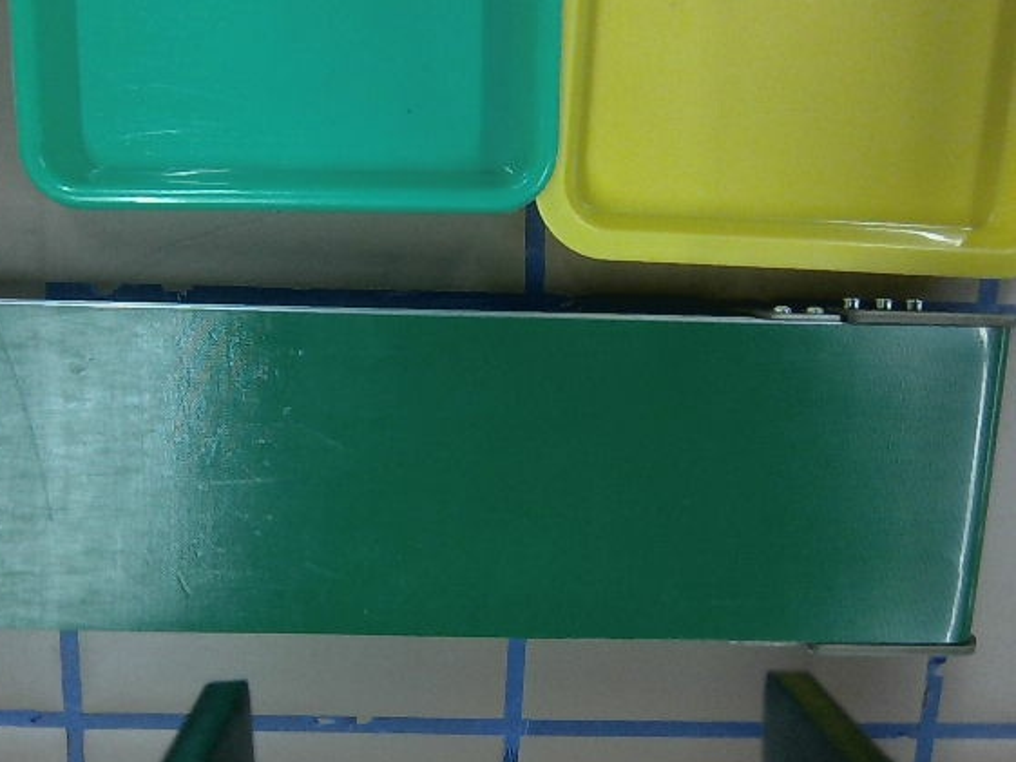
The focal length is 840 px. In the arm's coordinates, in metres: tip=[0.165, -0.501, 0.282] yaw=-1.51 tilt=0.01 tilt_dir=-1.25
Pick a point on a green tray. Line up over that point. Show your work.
Green tray: pixel (192, 82)
Where the gripper would land: (461, 469)
Gap right in the picture ≈ -0.123 m
Gap up in the picture ≈ 0.182 m
Picture right, in the arm's axes = (cos(yaw), sin(yaw)) = (cos(-1.51), sin(-1.51)) = (0.061, -0.998)
Picture up, in the arm's axes = (-sin(yaw), cos(yaw)) = (0.998, 0.061)
Move = gap right × picture right + gap up × picture up = -0.123 × (0.061, -0.998) + 0.182 × (0.998, 0.061) = (0.174, 0.134) m
New position = tip + move = (0.165, -0.501) + (0.174, 0.134) = (0.339, -0.367) m
Distance to move = √(0.174² + 0.134²) = 0.220 m
Lined up already (within 0.02 m)? 0.220 ≥ 0.02, so no
